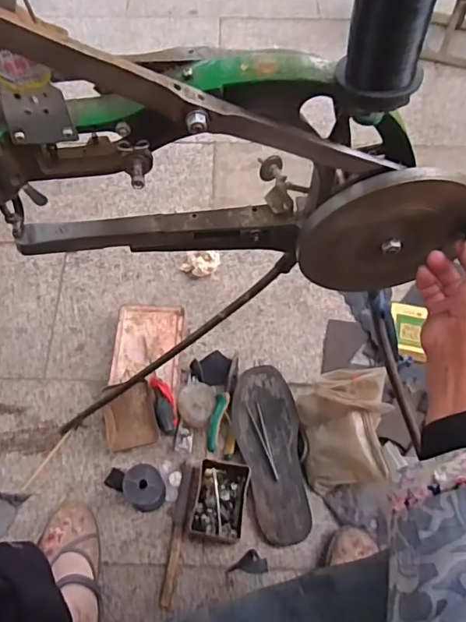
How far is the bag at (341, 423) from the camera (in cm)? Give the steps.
Edges: (337, 369), (355, 484)
Physical size across the view ≈ 18.5 cm
Size in the image = √((355 - 337)² + (484 - 369)²) = 116 px
Focal length ≈ 510 px
Distance = focal length × physical size / size in the image = 510 × 18.5 / 116 = 81.3 cm
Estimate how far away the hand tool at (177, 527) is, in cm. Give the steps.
Edges: (193, 464), (161, 609)
Physical size across the view ≈ 23.8 cm
Size in the image = √((193 - 161)² + (609 - 464)²) = 148 px
Distance = focal length × physical size / size in the image = 510 × 23.8 / 148 = 82.0 cm
